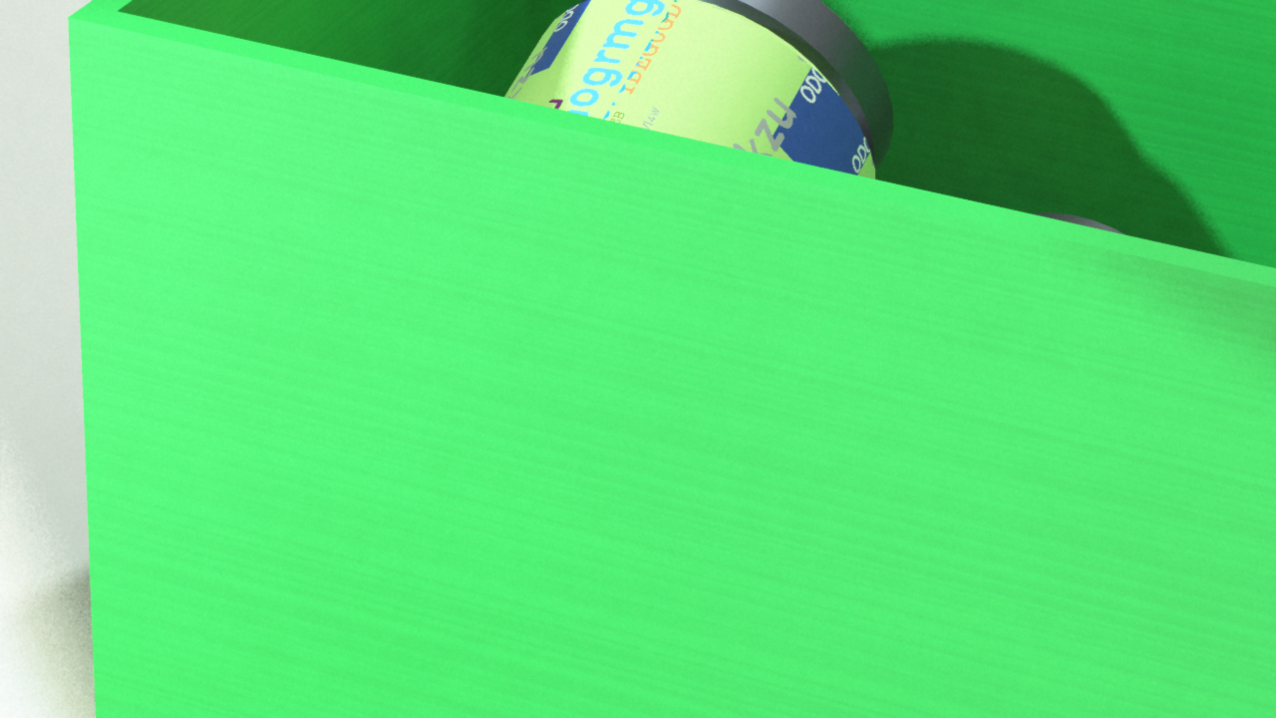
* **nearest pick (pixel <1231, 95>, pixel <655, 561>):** Pixel <655, 561>
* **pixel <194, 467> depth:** 82.7 cm
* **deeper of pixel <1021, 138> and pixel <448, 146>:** Pixel <1021, 138>
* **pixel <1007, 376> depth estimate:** 74.0 cm
